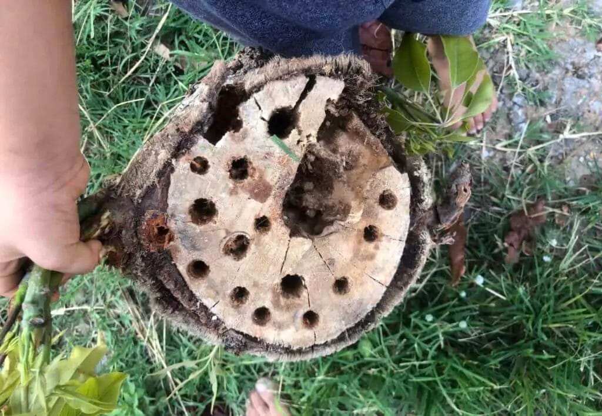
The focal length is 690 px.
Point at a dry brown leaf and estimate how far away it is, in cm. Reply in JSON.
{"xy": [457, 250], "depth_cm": 76.9}
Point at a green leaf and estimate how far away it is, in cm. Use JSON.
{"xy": [73, 366], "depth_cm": 46.9}
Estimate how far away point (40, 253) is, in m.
0.47
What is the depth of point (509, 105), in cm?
79.8
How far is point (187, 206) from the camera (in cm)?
52.7
